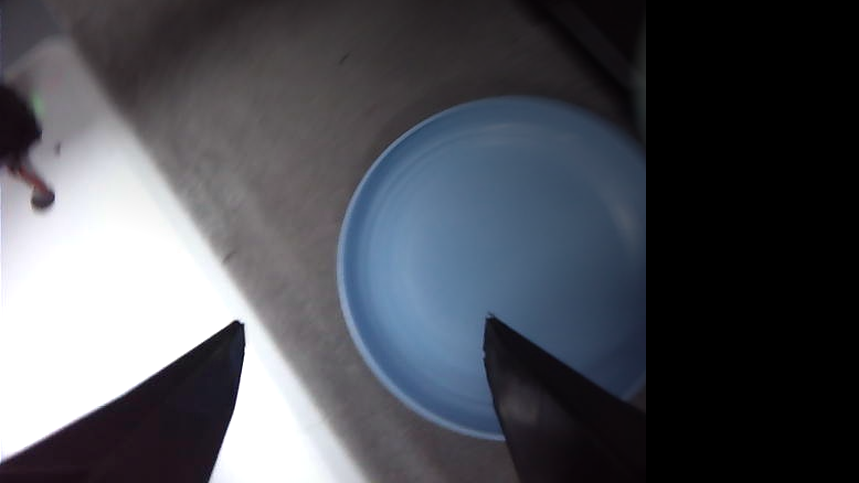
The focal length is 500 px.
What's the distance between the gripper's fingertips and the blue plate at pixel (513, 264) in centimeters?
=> Approx. 21.3 centimeters
